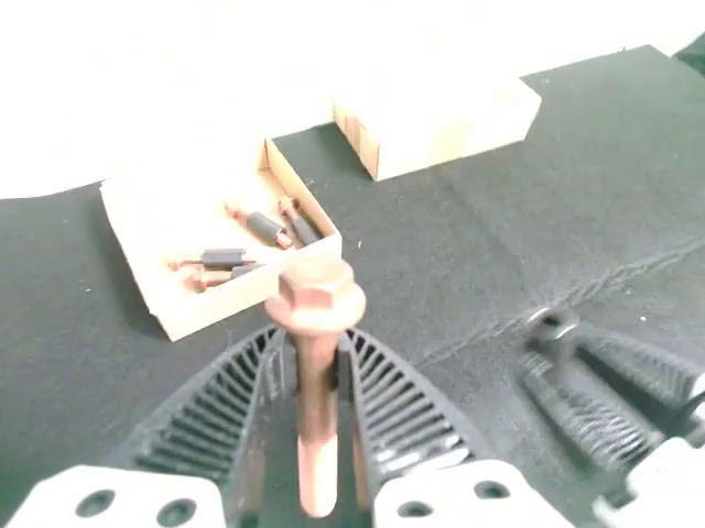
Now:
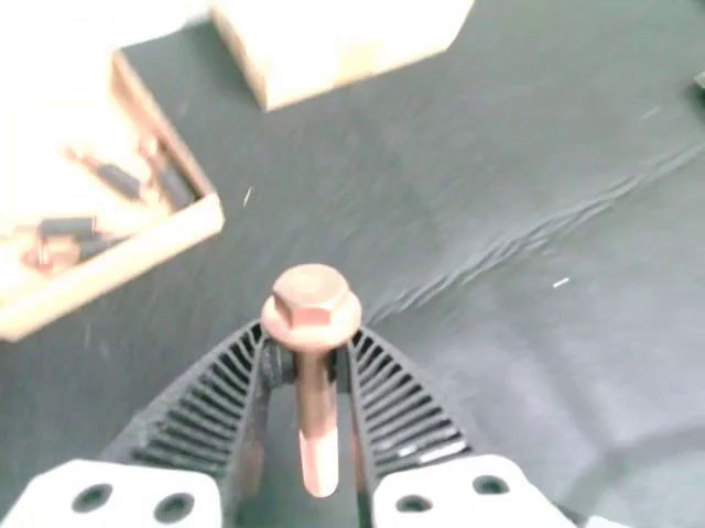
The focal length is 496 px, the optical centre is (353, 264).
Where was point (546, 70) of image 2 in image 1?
[611, 154]
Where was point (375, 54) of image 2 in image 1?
[463, 140]
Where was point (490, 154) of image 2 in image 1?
[567, 215]
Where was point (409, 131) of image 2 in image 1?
[493, 197]
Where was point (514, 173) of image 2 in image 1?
[590, 230]
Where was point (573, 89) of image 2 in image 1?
[637, 168]
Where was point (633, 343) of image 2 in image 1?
out of view
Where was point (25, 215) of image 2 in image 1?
[190, 250]
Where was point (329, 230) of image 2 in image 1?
[428, 269]
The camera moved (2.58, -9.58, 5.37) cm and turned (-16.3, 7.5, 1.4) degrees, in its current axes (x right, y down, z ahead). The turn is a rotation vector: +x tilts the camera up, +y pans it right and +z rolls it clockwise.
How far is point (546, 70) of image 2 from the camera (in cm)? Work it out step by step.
In image 1: (611, 154)
Lens distortion: small
Corrected for the turn = (611, 154) rotated by (16.3, -7.5, -1.4) degrees = (552, -3)
Parallax in y = -3 - 70 = -73 px
Pixels from centre = -3 - 264 = -267 px
Depth = (focal length · move down - pixels from centre · move ahead) / parallax = (496 · (-9.58) - (-267) · 5.37) / (-73) = (-4751.68 - (-1433.79)) / (-73) = -3317.89 / (-73) = 45.5 cm
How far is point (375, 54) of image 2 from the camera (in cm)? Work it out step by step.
In image 1: (463, 140)
Lens distortion: small
Corrected for the turn = (463, 140) rotated by (16.3, -7.5, -1.4) degrees = (400, -24)
Parallax in y = -24 - 54 = -78 px
Pixels from centre = -24 - 264 = -288 px
Depth = (focal length · move down - pixels from centre · move ahead) / parallax = (496 · (-9.58) - (-288) · 5.37) / (-78) = (-4751.68 - (-1546.56)) / (-78) = -3205.12 / (-78) = 41.1 cm
